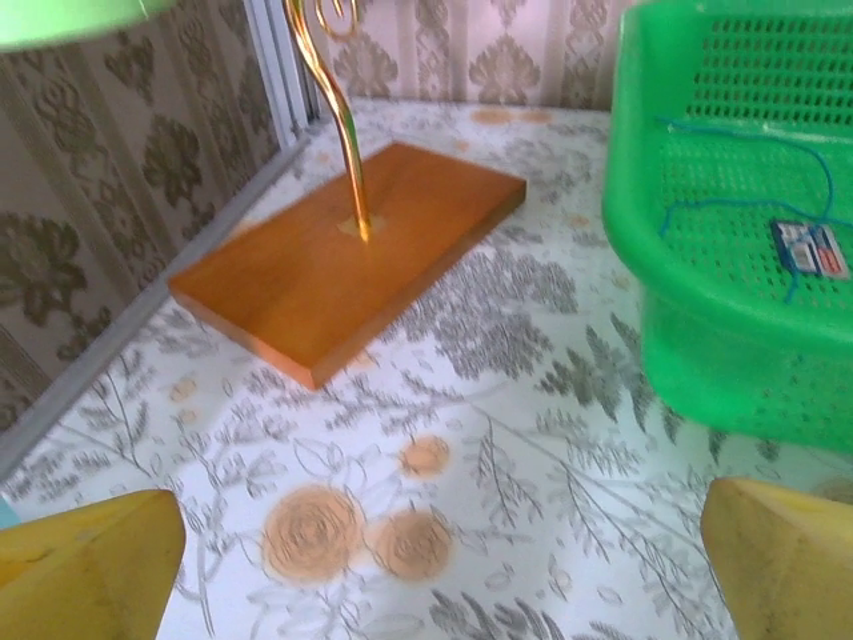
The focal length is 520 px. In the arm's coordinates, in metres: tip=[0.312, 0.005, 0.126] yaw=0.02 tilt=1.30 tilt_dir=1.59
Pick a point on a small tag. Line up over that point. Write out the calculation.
Small tag: at (816, 256)
Going straight down, the gripper lands: below the picture
Offset right in the picture ≈ 0.224 m
Offset up in the picture ≈ 0.206 m
Picture right, in the arm's axes = (cos(yaw), sin(yaw)) = (cos(0.02), sin(0.02)) = (1.000, 0.020)
Picture up, in the arm's axes = (-sin(yaw), cos(yaw)) = (-0.020, 1.000)
Move = offset right · picture right + offset up · picture up = 0.224 · (1.000, 0.020) + 0.206 · (-0.020, 1.000) = (0.220, 0.210) m
Goal = tip + move = (0.312, 0.005) + (0.220, 0.210) = (0.532, 0.215) m
Distance to move = √(0.220² + 0.210²) = 0.304 m
Lined up to begin with (within 0.02 m)? 0.304 ≥ 0.02, so no
